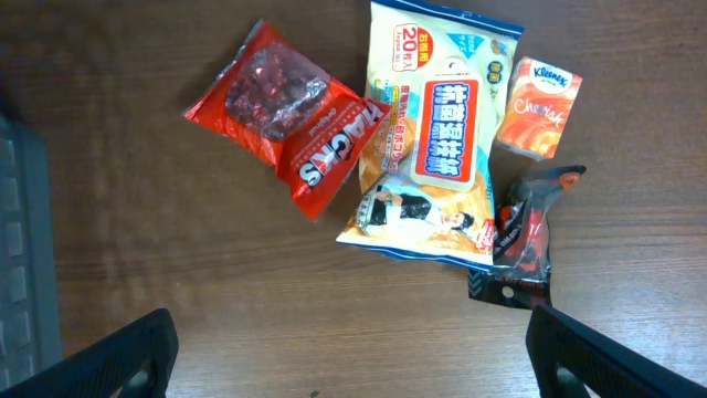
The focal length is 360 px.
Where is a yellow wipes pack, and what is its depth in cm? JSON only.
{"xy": [443, 49], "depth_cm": 29.5}
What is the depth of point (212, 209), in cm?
33.7
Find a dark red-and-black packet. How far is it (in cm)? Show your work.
Pixel: (512, 286)
Edge pixels: (505, 305), (540, 171)
Apparent size = √((540 − 505)² + (305 − 171)²) = 138 px
True size ≈ 12.0 cm
Depth = focal length × true size ÷ apparent size = 360 × 12.0 ÷ 138 = 31.3 cm
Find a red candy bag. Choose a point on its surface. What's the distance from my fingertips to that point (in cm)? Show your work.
Where the fingertips would meet: at (350, 326), depth ≈ 9.5 cm
Red candy bag: at (276, 104), depth ≈ 30.0 cm
Ahead = object depth − fingertip depth = 30.0 − 9.5 = 20.5 cm
Right of the fingertips ≈ -6.3 cm
Down from the fingertips ≈ -11.3 cm
Straight-line distance = √(ahead² + right² + down²) = √(20.5² + (-6.3)² + (-11.3)²) = 24.2 cm
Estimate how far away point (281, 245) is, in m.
0.336
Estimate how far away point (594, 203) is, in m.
0.328
